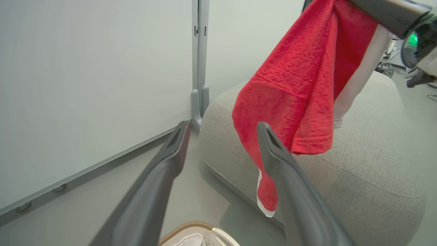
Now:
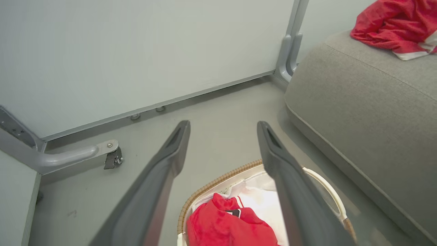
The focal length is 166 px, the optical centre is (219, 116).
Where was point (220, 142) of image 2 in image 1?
hidden
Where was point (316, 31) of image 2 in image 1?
[220, 83]
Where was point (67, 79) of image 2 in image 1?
out of view
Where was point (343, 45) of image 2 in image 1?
[228, 103]
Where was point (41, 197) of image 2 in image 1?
out of view
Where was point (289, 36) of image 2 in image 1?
[196, 90]
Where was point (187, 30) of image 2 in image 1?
[79, 101]
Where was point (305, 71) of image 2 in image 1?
[205, 127]
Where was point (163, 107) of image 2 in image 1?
[63, 185]
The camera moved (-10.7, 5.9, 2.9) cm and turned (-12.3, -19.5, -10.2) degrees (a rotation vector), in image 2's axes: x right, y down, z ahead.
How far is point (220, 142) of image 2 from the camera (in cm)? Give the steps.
Same point in image 1: hidden, so can't triangulate
Depth ≈ 59.7 cm
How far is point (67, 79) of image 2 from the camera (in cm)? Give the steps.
Same point in image 1: out of view, so can't triangulate
Depth ≈ 43.3 cm
